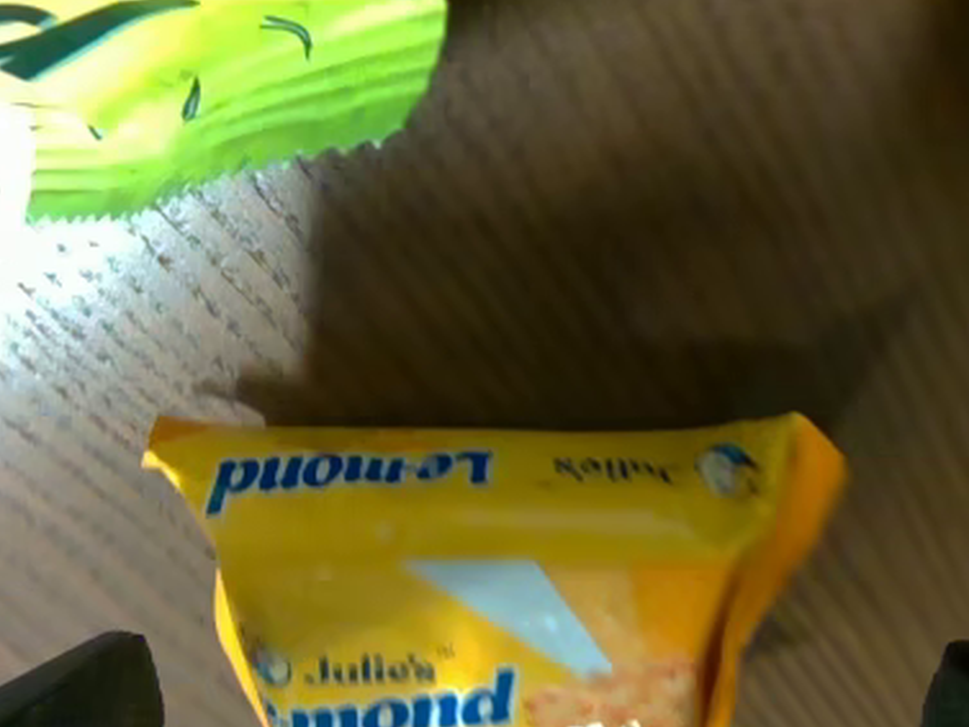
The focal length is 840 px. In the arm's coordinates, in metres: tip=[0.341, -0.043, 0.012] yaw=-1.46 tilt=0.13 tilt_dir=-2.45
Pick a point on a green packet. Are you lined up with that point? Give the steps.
Green packet: at (206, 50)
Going straight down, the gripper lands at: (529, 680)
Gap right in the image ≈ -0.023 m
Gap up in the image ≈ 0.068 m
Image right, in the arm's axes = (cos(yaw), sin(yaw)) = (cos(-1.46), sin(-1.46)) = (0.111, -0.994)
Image up, in the arm's axes = (-sin(yaw), cos(yaw)) = (0.994, 0.111)
Move = gap right * image right + gap up * image up = -0.023 * (0.111, -0.994) + 0.068 * (0.994, 0.111) = (0.065, 0.030) m
Goal = tip + move = (0.341, -0.043) + (0.065, 0.030) = (0.406, -0.013) m
Length of the move = sqrt(0.065^2 + 0.030^2) = 0.072 m
Lined up (within 0.02 m)? 0.072 >= 0.02, so no
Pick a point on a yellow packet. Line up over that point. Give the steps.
Yellow packet: at (497, 589)
Going straight down, the gripper lands at: (529, 680)
Gap right in the image ≈ -0.004 m
Gap up in the image ≈ 0.013 m
Image right, in the arm's axes = (cos(yaw), sin(yaw)) = (cos(-1.46), sin(-1.46)) = (0.111, -0.994)
Image up, in the arm's axes = (-sin(yaw), cos(yaw)) = (0.994, 0.111)
Move = gap right * image right + gap up * image up = -0.004 * (0.111, -0.994) + 0.013 * (0.994, 0.111) = (0.012, 0.005) m
Goal = tip + move = (0.341, -0.043) + (0.012, 0.005) = (0.353, -0.038) m
Length of the move = sqrt(0.012^2 + 0.005^2) = 0.013 m
Lined up before the move (within 0.02 m)? 0.013 < 0.02, so yes
